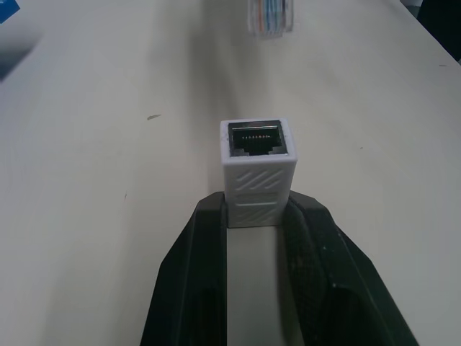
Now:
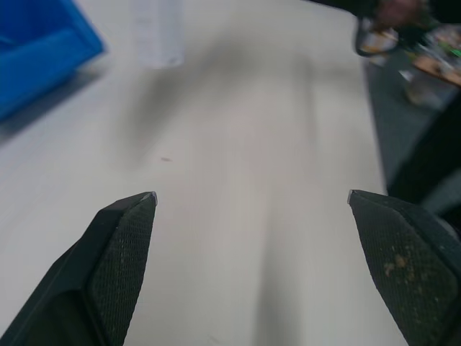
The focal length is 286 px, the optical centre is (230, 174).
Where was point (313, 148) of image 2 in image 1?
[294, 31]
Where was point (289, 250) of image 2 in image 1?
[320, 154]
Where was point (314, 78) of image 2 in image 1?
out of view
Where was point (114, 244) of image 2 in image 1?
on the gripper
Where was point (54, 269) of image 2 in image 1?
on the gripper
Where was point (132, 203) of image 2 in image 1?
on the gripper
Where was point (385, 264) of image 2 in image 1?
on the gripper
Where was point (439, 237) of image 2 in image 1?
on the gripper
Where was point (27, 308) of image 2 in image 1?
on the gripper
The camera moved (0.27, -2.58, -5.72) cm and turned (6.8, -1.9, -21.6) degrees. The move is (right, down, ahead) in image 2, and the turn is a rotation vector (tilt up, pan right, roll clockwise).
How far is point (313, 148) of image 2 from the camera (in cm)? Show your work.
Same point in image 1: (294, 31)
Lens distortion: small
Without the rotation = (294, 31) rotated by (-6.8, 1.9, 21.6) degrees = (341, 103)
Disparity in y = 103 - 148 = -45 px
Pixels from centre = 103 - 174 = -71 px
Depth = (focal length · move down - pixels from centre · move ahead) / disparity = (286 · (-2.58) - (-71) · (-5.72)) / (-45) = (-737.88 - 406.12) / (-45) = -1144 / (-45) = 25.4 cm
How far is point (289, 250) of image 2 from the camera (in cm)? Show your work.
Same point in image 1: (320, 154)
Lens distortion: small
Without the rotation = (320, 154) rotated by (-6.8, 1.9, 21.6) degrees = (326, 224)
Disparity in x = 326 - 289 = 37 px
Pixels from centre = 326 - 230 = 96 px
Depth = (focal length · move right - pixels from centre · move ahead) / disparity = (286 · 0.27 - 96 · (-5.72)) / 37 = (77.22 - (-549.12)) / 37 = 626.34 / 37 = 16.9 cm
